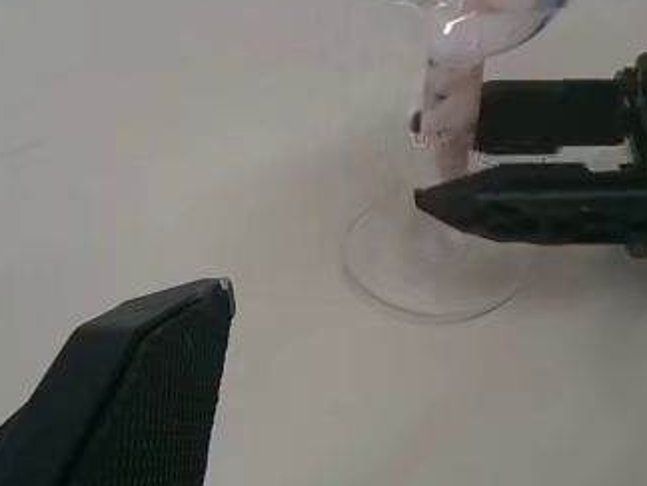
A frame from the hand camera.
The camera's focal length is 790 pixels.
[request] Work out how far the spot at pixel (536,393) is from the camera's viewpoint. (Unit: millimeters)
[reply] around 238 millimeters
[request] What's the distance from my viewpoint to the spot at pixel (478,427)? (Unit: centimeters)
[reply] around 23.1 centimeters
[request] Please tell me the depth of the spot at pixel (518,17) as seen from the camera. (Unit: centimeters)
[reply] around 19.2 centimeters
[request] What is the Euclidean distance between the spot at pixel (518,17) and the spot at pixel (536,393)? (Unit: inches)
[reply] around 4.5 inches
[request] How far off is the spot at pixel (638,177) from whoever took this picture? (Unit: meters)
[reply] around 0.221 meters
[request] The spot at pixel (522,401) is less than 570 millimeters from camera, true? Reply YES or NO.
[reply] YES
